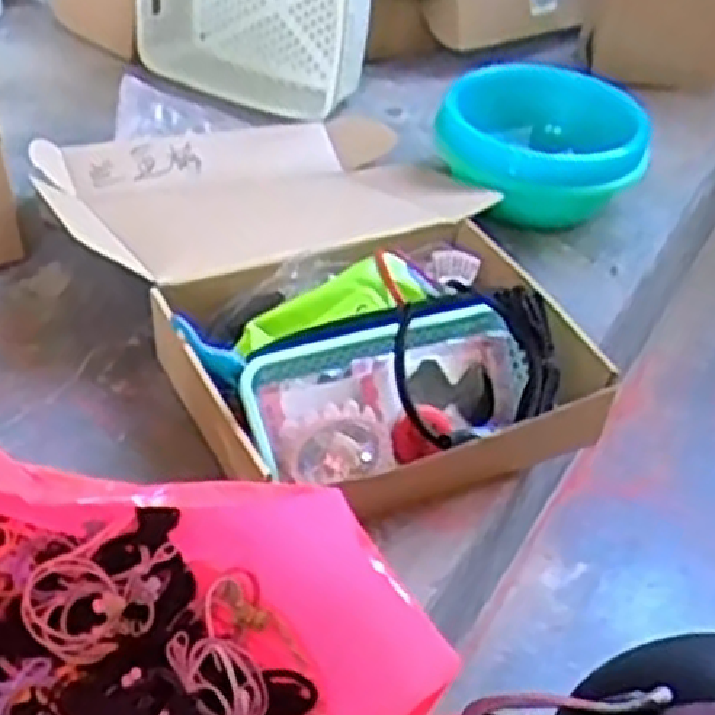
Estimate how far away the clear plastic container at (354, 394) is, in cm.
86.6
